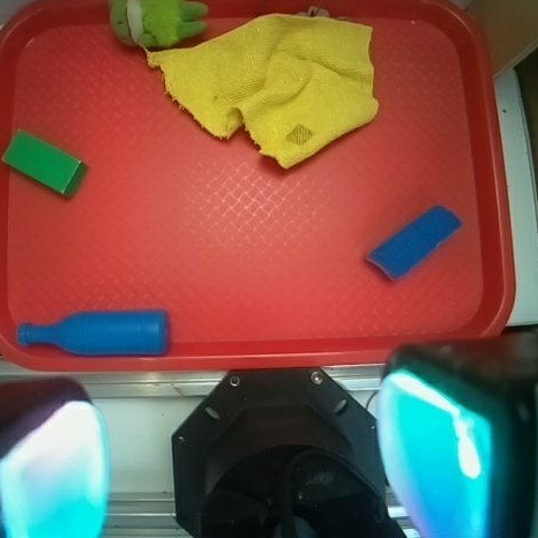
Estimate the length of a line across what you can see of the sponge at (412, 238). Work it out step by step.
Actual size ≈ 2.9 cm
Edges: (404, 227), (427, 256)
Apparent size = sqrt((427 - 404)^2 + (256 - 227)^2) = 37 px
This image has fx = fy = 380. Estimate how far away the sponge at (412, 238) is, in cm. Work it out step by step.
Distance = focal length * actual size / apparent size = 380 * 2.9 / 37 = 29.8 cm
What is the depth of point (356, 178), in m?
0.314
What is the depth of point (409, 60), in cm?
32.6
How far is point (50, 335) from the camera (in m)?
0.281
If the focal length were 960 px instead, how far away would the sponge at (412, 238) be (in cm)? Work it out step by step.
Distance = focal length * actual size / apparent size = 960 * 2.9 / 37 = 75.2 cm
